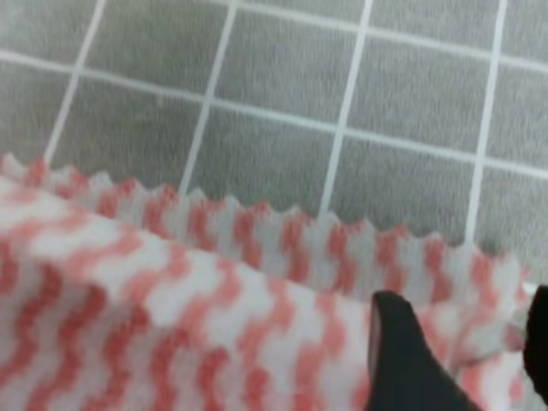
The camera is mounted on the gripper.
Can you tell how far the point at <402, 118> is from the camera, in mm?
204 millimetres
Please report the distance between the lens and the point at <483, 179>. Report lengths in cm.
19.6 centimetres
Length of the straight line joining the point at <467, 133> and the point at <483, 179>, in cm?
2.0 centimetres
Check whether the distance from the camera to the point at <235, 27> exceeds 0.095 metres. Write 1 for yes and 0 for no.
1
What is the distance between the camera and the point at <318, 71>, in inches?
8.2 inches
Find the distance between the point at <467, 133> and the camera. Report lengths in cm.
20.2 centimetres
